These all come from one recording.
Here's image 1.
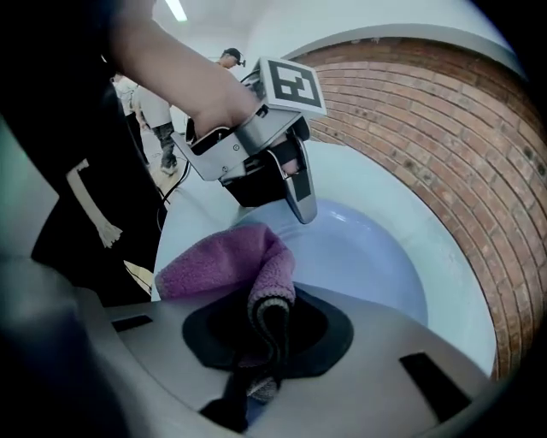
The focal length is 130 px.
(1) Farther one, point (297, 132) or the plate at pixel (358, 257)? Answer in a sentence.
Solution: The plate at pixel (358, 257) is farther.
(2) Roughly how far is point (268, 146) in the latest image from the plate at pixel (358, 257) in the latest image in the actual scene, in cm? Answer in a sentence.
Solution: My estimate is 17.3 cm.
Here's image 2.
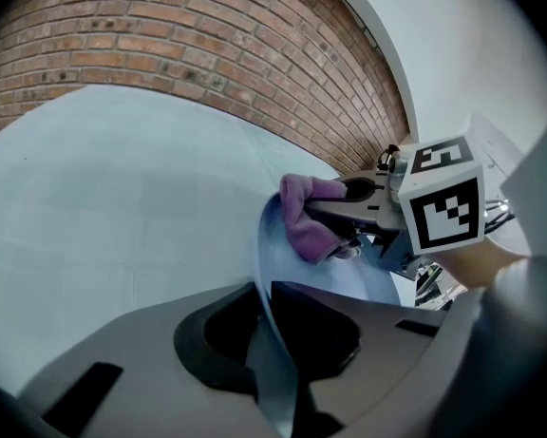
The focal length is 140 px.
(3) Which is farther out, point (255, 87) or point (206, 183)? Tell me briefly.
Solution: Point (255, 87), I'd say.
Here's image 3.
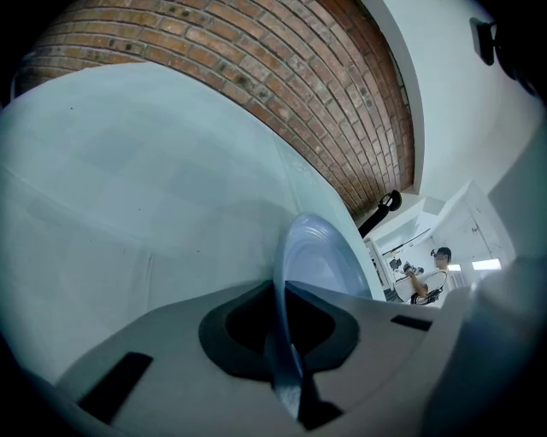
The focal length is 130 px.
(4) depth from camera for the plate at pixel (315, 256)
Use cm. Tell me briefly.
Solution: 17.3 cm from the camera.
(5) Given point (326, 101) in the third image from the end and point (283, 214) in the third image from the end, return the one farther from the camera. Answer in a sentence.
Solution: I'd go with point (326, 101) in the third image from the end.
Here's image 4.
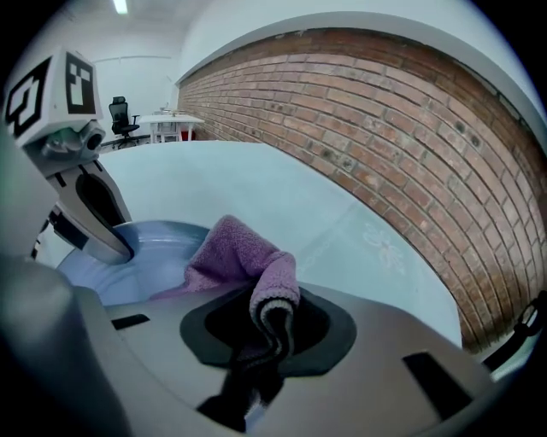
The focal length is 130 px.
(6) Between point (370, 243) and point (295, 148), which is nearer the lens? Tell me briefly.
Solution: Going with point (370, 243).
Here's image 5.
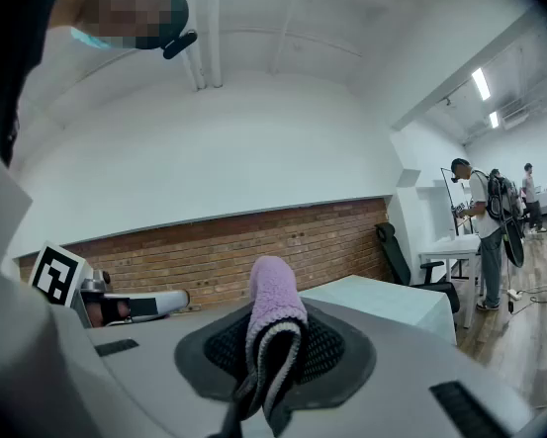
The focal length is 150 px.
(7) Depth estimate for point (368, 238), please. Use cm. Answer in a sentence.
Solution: It's roughly 131.5 cm from the lens.
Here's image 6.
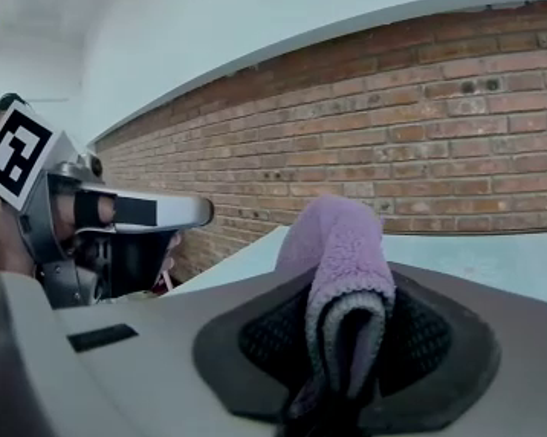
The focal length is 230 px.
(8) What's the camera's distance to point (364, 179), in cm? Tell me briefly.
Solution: Approximately 71.7 cm.
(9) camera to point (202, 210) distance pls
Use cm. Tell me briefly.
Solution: About 20.0 cm from the camera.
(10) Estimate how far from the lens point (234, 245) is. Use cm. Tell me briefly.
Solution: Somewhere near 132.6 cm.
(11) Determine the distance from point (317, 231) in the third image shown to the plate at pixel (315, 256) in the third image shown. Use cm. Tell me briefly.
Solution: ~3.9 cm
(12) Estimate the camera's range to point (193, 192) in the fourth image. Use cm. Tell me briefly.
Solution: Maybe 21.0 cm.
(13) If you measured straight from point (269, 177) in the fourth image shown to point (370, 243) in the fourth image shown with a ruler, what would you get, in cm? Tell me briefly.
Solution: Straight line: 29.7 cm.
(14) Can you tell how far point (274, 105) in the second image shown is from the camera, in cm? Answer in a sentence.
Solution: I'd estimate 49.2 cm.
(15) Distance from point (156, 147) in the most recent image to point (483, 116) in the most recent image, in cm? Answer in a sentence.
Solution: My estimate is 190.1 cm.
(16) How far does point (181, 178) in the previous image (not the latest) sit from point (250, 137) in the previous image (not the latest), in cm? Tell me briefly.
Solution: About 62.2 cm.
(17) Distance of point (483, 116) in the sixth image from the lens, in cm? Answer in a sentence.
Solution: That's 40.6 cm.
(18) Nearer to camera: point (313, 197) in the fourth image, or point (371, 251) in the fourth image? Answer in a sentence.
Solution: Point (371, 251) in the fourth image is the nearer one.
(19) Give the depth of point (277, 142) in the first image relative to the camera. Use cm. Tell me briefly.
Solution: Roughly 11.0 cm from the viewpoint.
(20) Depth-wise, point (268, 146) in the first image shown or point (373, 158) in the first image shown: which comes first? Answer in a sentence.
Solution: Point (268, 146) in the first image shown sits closer.
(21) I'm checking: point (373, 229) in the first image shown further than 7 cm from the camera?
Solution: Yes
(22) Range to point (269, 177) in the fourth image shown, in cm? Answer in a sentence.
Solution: Point (269, 177) in the fourth image shown sits about 33.8 cm away.
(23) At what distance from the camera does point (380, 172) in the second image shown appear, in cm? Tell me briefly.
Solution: Roughly 16.1 cm.
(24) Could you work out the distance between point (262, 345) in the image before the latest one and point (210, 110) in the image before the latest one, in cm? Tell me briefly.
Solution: approx 158.5 cm
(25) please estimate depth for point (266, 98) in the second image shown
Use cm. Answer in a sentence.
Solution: It's 45.6 cm away.
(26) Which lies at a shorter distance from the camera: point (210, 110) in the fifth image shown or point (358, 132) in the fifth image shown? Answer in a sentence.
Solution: Point (210, 110) in the fifth image shown is in front.
